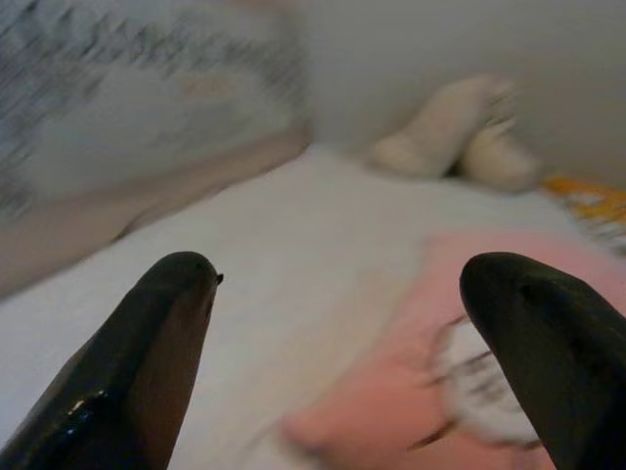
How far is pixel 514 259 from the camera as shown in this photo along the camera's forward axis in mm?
88

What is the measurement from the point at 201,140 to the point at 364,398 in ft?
2.395

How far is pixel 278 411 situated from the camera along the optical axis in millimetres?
344

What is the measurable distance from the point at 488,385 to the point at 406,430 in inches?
2.19

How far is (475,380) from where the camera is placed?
0.765ft

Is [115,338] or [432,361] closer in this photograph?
[115,338]

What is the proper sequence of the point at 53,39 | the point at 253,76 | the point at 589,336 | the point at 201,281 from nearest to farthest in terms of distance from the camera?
the point at 589,336 < the point at 201,281 < the point at 53,39 < the point at 253,76

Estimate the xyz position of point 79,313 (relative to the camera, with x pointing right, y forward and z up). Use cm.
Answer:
(-25.2, 42.9, -8.8)

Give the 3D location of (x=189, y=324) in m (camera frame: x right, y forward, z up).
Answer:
(-0.026, 0.083, -0.019)

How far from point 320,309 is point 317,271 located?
0.094 meters

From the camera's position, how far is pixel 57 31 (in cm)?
52.8

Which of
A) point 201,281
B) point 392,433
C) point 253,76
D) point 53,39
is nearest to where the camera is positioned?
point 201,281

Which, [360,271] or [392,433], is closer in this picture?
[392,433]

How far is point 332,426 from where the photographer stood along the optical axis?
225 millimetres

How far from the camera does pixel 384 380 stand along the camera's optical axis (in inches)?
9.47

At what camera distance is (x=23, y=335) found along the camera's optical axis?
15.40 inches

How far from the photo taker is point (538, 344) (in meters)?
0.074

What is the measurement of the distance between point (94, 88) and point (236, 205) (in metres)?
0.310

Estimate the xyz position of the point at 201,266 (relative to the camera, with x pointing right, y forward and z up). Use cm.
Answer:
(-2.6, 9.3, -0.8)

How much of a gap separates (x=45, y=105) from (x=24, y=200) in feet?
0.416

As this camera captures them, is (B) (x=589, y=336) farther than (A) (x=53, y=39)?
No

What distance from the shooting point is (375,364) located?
25.6 cm

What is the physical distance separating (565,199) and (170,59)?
104.2cm
